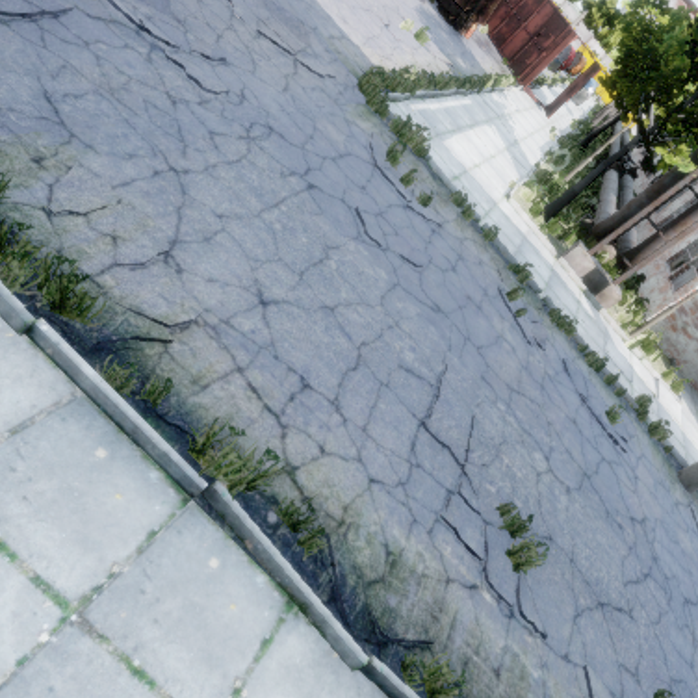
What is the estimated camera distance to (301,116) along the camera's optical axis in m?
8.91

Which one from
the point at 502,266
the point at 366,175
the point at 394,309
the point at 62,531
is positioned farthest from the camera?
the point at 502,266

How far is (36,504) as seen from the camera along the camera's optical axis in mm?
3572

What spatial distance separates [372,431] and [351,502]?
0.90 meters

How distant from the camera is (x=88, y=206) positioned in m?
5.10

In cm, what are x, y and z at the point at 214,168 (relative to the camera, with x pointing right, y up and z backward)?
(-138, 192, -666)

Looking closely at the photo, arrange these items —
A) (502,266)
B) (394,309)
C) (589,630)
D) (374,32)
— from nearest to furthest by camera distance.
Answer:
(589,630)
(394,309)
(502,266)
(374,32)

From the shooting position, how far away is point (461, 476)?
634 cm

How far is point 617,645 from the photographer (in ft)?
21.0

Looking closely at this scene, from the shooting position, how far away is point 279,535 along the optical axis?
175 inches

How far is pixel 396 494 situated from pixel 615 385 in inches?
314

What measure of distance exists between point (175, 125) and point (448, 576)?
536cm

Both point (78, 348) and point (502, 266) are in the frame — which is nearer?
point (78, 348)

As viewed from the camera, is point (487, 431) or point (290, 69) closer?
point (487, 431)

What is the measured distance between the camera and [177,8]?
8235 mm

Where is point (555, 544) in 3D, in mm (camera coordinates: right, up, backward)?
(2499, -2353, -6781)

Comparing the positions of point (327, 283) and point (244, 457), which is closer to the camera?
point (244, 457)

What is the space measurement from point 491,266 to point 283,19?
5540 mm

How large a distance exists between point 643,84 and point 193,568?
543 inches

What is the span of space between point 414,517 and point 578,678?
243 centimetres

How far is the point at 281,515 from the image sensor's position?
14.8ft

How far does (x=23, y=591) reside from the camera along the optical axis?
328 centimetres

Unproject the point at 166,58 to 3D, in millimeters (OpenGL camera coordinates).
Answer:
(-2039, 3338, -7315)
